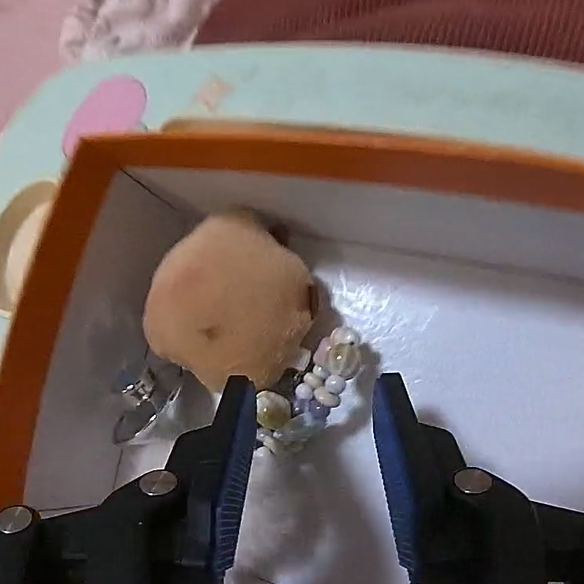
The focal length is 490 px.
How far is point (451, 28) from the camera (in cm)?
19.1
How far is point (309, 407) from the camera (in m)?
0.15
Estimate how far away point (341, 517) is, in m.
0.15
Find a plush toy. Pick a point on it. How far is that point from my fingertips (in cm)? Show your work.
Where the fingertips would meet: pixel (317, 398), depth ≈ 12.9 cm
Plush toy: pixel (232, 303), depth ≈ 14.5 cm
Ahead = object depth - fingertip depth = 14.5 - 12.9 = 1.6 cm
Right of the fingertips ≈ -2.5 cm
Down from the fingertips ≈ -2.5 cm
Total distance = √(ahead² + right² + down²) = √(1.6² + (-2.5)² + (-2.5)²) = 3.9 cm
